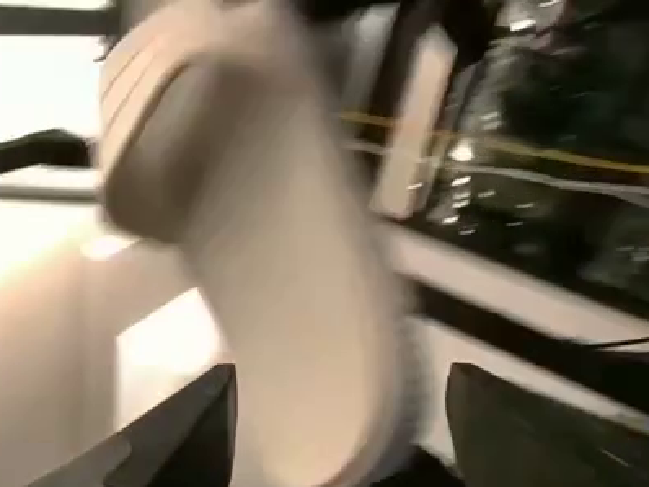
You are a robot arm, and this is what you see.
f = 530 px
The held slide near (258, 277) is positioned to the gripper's left.
